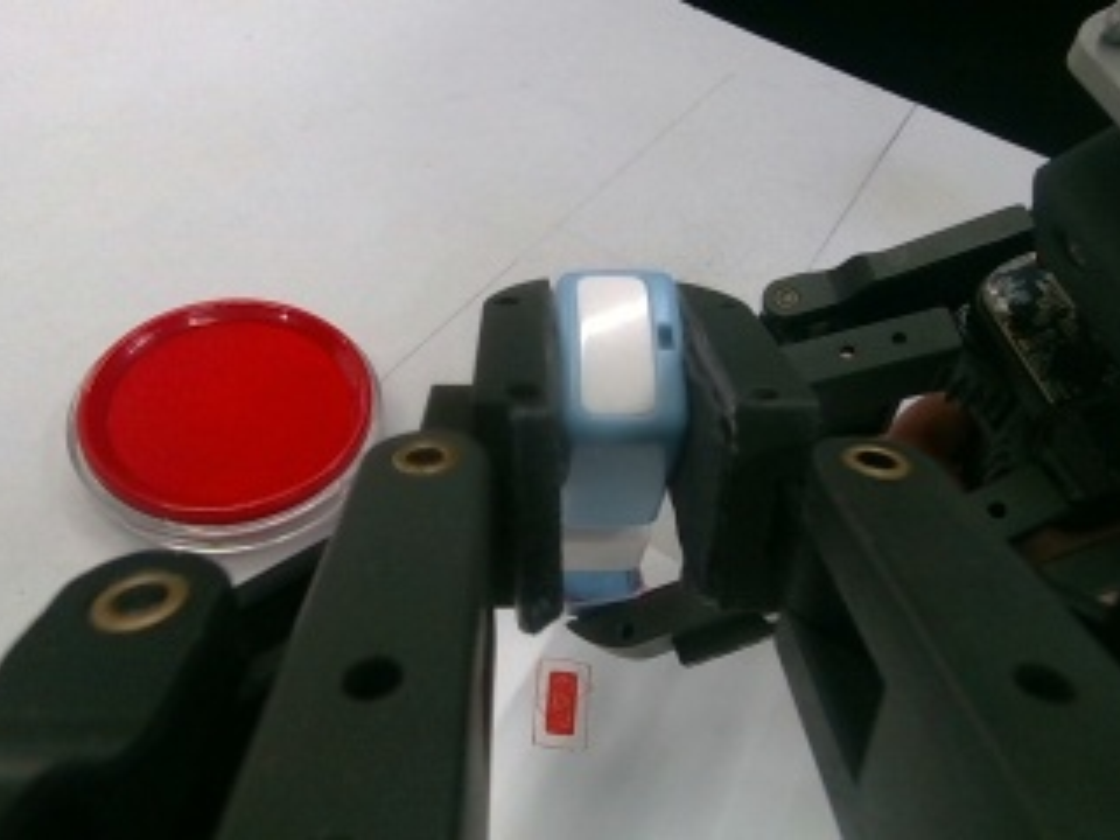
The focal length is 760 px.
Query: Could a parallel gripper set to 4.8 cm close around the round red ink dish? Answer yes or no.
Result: No.
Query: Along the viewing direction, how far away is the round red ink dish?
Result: 20.5 cm.
